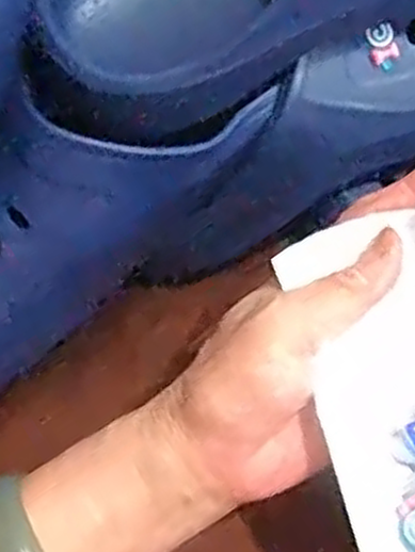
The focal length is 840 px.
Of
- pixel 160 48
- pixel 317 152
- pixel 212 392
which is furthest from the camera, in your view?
pixel 317 152

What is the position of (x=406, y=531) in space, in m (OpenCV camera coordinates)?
(0.069, 0.089, 0.300)

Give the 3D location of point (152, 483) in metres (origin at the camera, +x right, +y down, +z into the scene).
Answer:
(-0.021, 0.077, 0.318)

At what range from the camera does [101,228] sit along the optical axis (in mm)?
386

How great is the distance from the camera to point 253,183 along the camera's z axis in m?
0.40

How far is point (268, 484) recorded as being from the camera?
12.69 inches

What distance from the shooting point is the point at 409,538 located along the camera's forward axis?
298 millimetres

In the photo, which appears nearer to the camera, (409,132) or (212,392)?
(212,392)

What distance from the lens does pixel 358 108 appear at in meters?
0.38

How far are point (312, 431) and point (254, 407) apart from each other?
0.097ft

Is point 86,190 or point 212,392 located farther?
point 86,190

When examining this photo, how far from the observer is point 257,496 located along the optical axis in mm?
323

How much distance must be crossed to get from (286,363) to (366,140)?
14.4cm

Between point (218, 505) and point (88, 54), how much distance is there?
0.19 m

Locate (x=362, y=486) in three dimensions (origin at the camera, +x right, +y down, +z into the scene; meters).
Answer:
(0.056, 0.076, 0.312)

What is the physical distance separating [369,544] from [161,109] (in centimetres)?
19.3

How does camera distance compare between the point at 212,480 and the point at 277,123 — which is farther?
the point at 277,123

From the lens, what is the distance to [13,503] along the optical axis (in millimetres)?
317

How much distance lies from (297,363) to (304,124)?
0.13 meters

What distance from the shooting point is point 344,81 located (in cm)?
37.5

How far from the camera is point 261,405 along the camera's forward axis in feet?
0.99

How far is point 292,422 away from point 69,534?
0.300ft

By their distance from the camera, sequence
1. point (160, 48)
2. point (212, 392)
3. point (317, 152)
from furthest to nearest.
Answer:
point (317, 152), point (160, 48), point (212, 392)
